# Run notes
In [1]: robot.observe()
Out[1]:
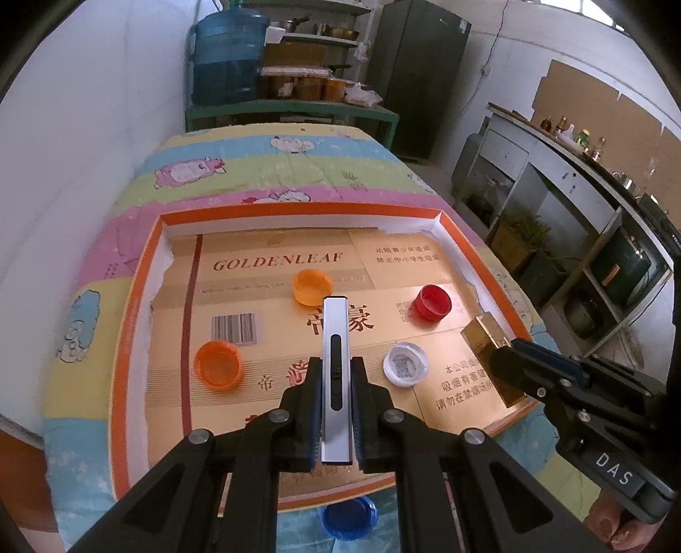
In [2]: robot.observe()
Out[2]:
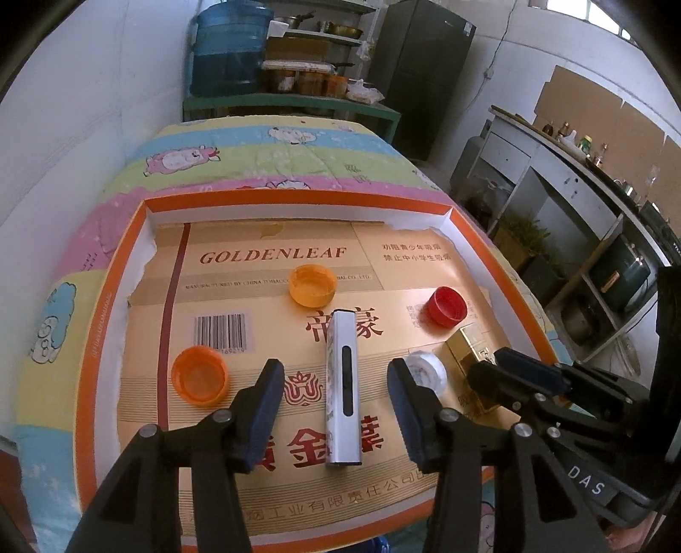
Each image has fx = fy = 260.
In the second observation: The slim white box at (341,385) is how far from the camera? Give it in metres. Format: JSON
{"result_m": 0.114}
